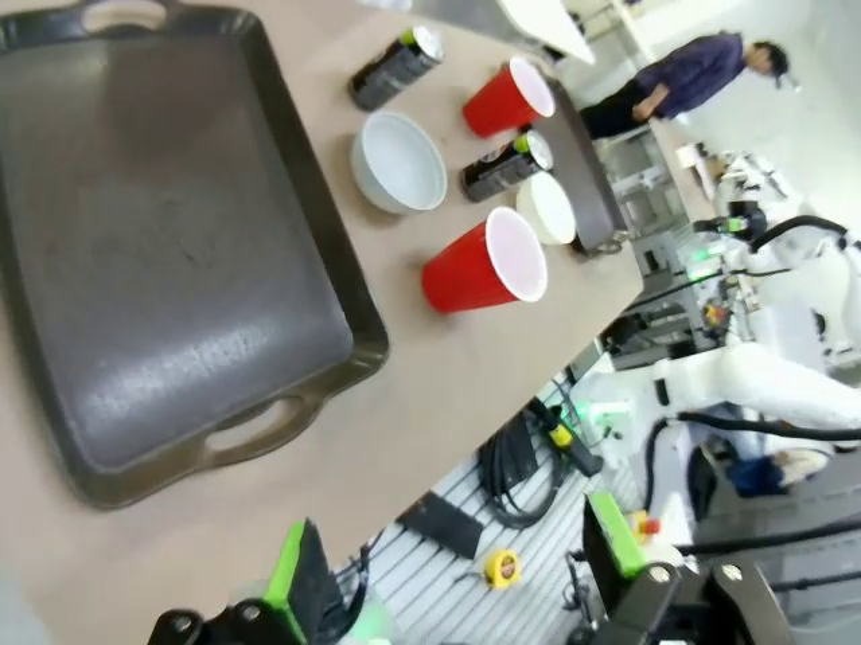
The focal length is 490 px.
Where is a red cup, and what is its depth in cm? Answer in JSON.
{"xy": [494, 265], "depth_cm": 43.5}
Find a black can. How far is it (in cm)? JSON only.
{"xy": [413, 54], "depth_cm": 43.7}
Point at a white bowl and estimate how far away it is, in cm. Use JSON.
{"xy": [398, 168], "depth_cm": 51.3}
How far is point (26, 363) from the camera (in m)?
0.218
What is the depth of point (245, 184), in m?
0.380
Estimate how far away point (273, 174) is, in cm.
40.4
